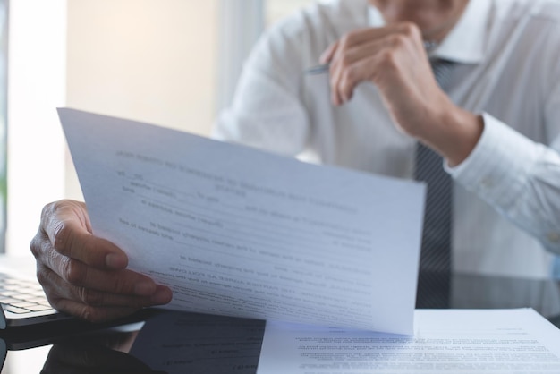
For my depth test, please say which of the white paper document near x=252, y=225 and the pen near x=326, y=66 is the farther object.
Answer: the pen
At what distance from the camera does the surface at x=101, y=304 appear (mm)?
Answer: 566 mm
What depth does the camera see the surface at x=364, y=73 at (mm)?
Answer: 803 mm
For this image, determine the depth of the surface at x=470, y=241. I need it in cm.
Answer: 97.4 cm
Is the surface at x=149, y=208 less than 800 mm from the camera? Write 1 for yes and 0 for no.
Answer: 1
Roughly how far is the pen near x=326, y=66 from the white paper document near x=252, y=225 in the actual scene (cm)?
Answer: 43.5 cm
